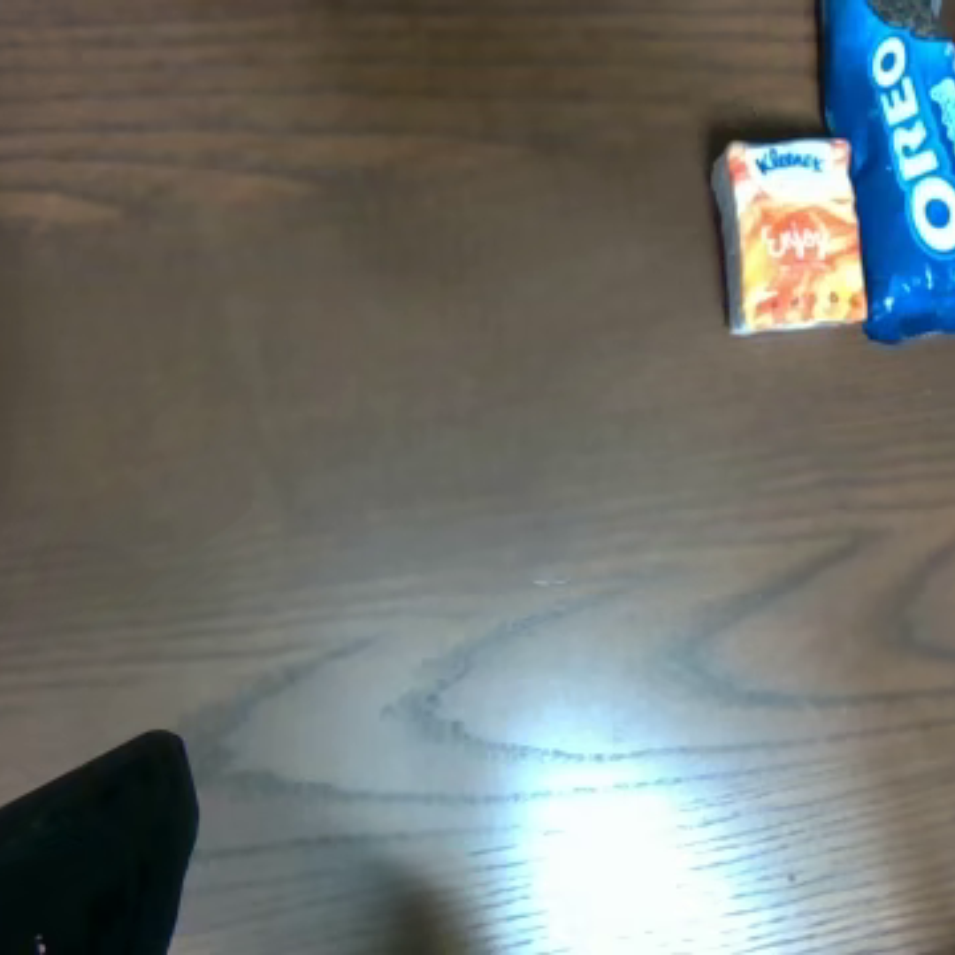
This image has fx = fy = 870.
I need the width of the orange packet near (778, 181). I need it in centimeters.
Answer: 5.4 centimetres
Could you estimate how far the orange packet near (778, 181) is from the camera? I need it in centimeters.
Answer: 33.8 centimetres
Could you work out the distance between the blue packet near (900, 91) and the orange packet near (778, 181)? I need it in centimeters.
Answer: 6.0 centimetres
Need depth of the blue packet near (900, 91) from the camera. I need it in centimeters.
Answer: 33.7 centimetres
